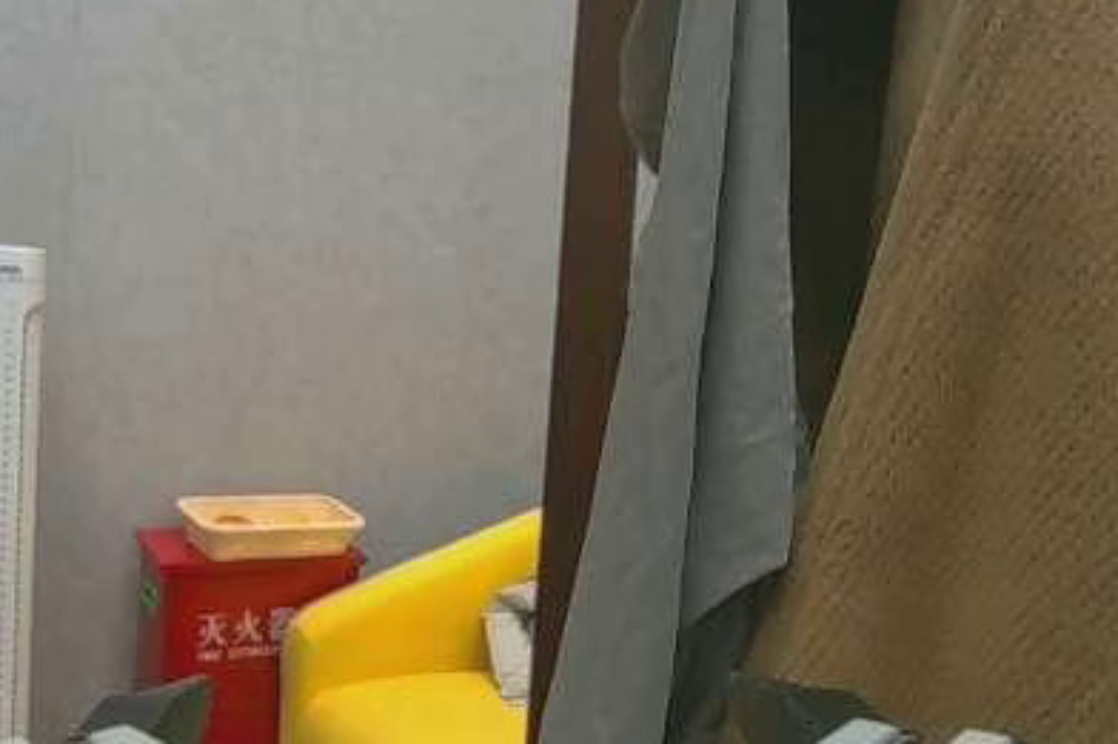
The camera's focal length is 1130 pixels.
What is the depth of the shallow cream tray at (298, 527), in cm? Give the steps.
Actual span ~ 24.0 cm
Opposite edges: (183, 527), (363, 527)
Apparent span = 363 - 183 = 180 px
Distance from the camera = focal length * actual span / apparent span = 1130 * 24.0 / 180 = 150.7 cm
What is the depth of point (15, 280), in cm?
118.4
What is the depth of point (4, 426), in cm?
120.4
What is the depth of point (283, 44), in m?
1.439
